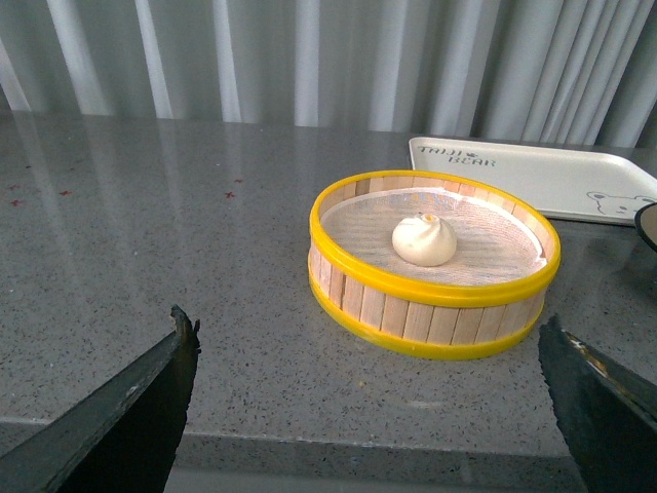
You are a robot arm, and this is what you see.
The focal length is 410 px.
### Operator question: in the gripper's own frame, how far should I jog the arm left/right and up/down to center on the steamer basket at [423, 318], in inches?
2.3 in to the right; 4.6 in down

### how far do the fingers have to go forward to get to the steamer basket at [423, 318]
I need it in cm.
15.2 cm

